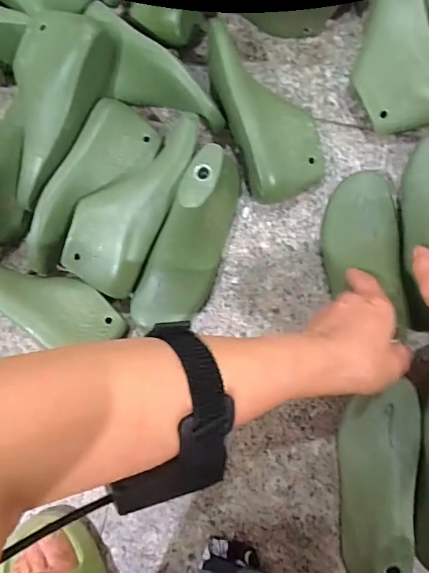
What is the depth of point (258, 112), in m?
0.412
